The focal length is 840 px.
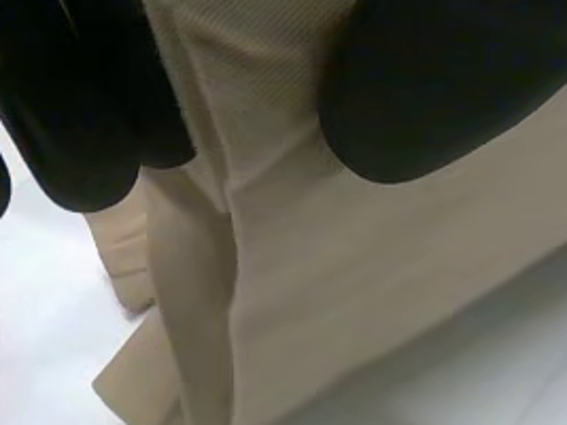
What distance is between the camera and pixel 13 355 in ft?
1.136

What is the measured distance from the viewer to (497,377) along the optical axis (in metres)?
0.221

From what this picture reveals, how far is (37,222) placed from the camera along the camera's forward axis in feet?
1.443

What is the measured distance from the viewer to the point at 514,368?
0.725 ft

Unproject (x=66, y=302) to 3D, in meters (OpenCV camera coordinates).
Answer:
(-0.095, 0.040, 0.358)

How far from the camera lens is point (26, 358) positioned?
34.0cm

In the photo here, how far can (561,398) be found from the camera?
0.680ft

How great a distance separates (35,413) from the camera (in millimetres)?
309

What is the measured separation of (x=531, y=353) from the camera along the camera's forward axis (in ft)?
0.727

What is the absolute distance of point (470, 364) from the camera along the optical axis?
22.8cm
